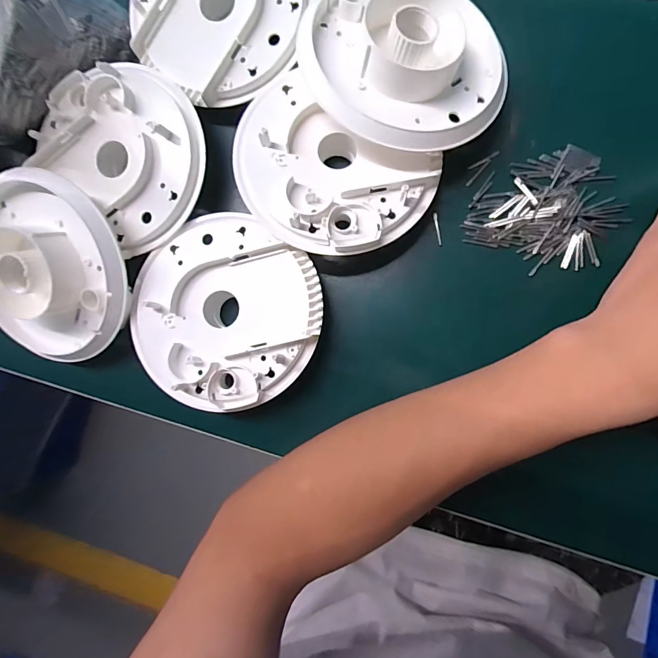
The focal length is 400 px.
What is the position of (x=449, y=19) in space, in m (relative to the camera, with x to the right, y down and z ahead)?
(0.068, -0.174, 0.217)

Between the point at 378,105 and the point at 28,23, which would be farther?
the point at 28,23

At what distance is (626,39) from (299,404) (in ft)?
1.049

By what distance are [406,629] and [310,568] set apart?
19.6cm

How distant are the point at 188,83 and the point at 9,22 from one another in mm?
112

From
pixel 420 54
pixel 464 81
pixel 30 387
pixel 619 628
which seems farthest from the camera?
pixel 619 628

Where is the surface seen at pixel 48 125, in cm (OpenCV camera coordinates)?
(-19.7, -14.3, 27.9)

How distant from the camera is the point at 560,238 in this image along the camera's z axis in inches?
9.67

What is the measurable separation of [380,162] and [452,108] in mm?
52

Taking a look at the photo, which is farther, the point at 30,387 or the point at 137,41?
the point at 30,387

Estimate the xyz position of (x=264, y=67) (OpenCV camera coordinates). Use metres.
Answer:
(-0.041, -0.169, 0.253)

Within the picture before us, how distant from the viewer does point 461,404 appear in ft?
0.656

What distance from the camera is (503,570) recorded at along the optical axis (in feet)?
1.251

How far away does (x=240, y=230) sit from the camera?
0.254m

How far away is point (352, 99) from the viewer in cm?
22.0

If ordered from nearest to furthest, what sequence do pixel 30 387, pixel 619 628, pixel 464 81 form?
pixel 464 81, pixel 30 387, pixel 619 628

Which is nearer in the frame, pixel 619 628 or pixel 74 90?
pixel 74 90

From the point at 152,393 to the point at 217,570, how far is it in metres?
0.117

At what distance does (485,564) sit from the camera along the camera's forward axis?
379mm

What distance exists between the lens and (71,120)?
267 millimetres

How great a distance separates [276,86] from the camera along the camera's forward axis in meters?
0.247

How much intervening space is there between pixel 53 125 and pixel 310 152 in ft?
0.609

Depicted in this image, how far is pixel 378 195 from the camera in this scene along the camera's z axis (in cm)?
23.5
